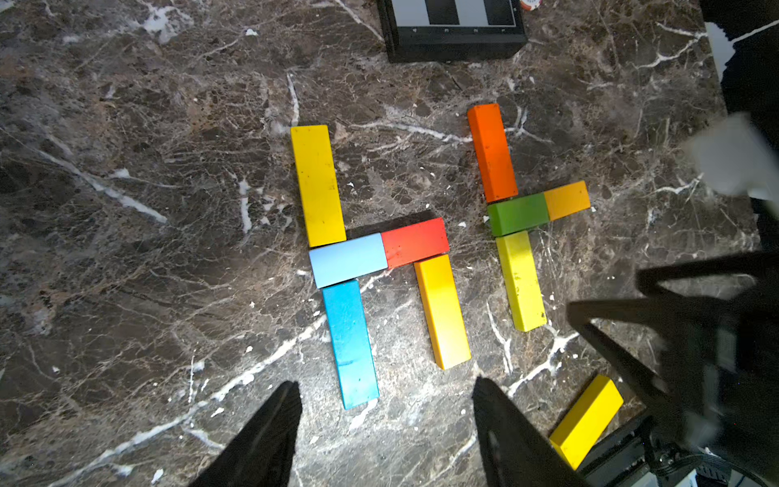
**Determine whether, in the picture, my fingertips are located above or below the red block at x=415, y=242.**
The fingertips appear below the red block at x=415, y=242 in the picture.

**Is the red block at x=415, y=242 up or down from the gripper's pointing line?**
Shift down.

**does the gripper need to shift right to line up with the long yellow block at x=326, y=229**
no

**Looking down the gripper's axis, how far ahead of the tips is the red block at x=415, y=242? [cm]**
Close to 14.7 centimeters.

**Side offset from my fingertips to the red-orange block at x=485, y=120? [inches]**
Estimate: 4.0 inches to the right.

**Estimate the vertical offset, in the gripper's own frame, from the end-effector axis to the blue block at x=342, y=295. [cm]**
It's 4.9 centimeters down in the gripper's frame.

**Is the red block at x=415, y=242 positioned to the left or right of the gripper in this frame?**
Pretty sure it's right.

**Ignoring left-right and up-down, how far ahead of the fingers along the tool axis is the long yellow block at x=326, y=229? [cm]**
Approximately 13.4 centimeters.

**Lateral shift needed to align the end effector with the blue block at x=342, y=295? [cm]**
3.2 centimeters to the left, roughly.

